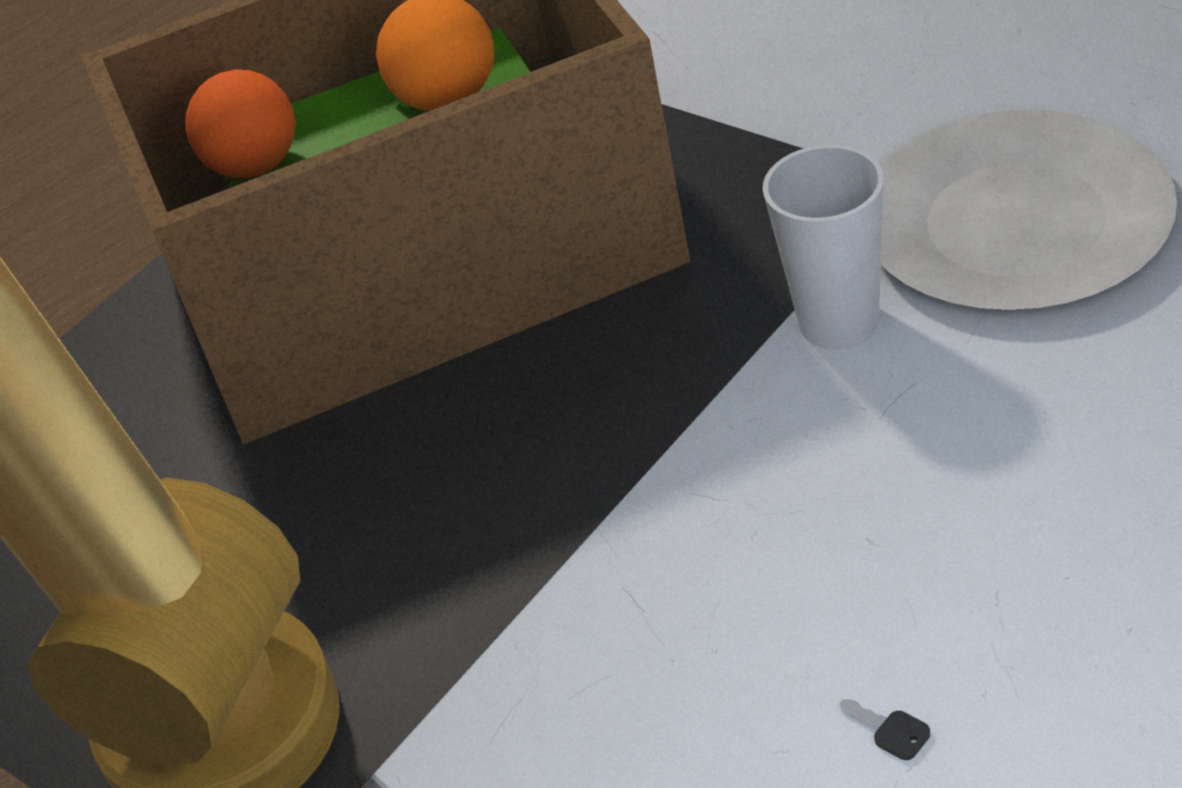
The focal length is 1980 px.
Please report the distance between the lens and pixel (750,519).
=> 1.087 m
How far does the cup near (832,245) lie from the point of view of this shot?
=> 1.104 m
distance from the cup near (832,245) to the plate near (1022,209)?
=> 0.181 m
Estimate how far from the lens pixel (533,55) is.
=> 1.339 m
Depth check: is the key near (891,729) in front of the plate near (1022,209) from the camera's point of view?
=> yes
